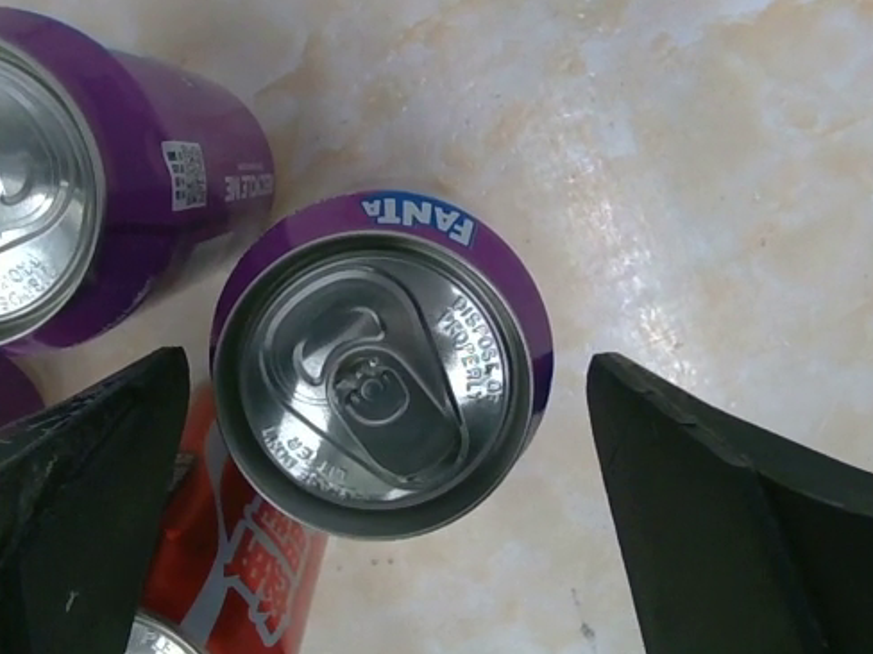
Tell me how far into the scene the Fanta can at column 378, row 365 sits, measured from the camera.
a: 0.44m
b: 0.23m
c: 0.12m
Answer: c
